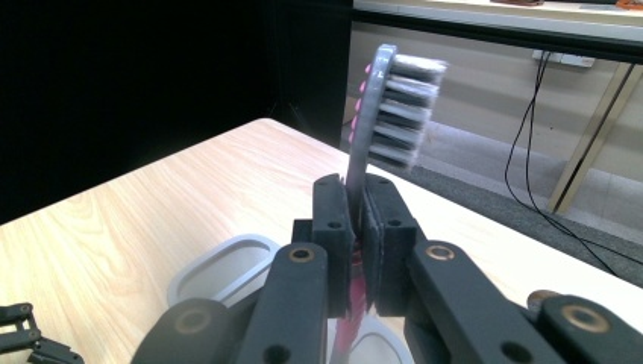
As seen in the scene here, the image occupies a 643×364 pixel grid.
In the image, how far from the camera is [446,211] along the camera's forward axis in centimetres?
42.5

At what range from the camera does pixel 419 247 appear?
0.238 ft

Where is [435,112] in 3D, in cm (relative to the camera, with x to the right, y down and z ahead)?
(53.2, -31.7, 152.4)

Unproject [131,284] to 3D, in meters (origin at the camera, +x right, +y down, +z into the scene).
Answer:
(-0.202, 0.109, 0.348)

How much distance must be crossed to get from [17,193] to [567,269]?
44.77 inches

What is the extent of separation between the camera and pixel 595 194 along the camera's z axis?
4.554 feet

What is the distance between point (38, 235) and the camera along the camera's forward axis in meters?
0.41

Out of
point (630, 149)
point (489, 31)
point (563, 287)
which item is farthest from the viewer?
point (630, 149)

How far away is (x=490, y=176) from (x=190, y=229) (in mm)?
1529

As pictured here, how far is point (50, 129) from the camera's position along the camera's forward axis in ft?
2.68

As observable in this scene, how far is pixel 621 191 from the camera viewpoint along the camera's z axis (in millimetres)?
1352

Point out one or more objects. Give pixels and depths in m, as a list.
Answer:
- toothbrush (390,114): 0.089 m
- holder (220,267): 0.234 m

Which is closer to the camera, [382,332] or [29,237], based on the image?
[382,332]

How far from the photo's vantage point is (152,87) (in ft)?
3.13

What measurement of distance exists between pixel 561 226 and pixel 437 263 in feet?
5.37

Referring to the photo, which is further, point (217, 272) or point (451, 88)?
point (451, 88)

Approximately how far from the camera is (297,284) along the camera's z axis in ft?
0.20

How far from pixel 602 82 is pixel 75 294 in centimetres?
145.7
